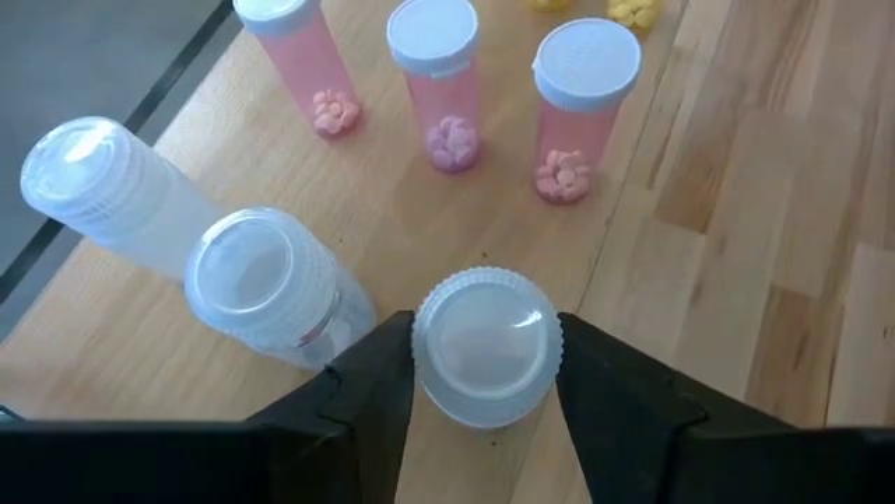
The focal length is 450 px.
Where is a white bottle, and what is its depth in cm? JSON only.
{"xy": [101, 182], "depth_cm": 12.2}
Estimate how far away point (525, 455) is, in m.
0.138
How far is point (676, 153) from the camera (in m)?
0.334
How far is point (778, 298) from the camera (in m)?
0.288
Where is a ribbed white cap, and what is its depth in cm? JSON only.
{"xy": [585, 67], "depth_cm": 11.7}
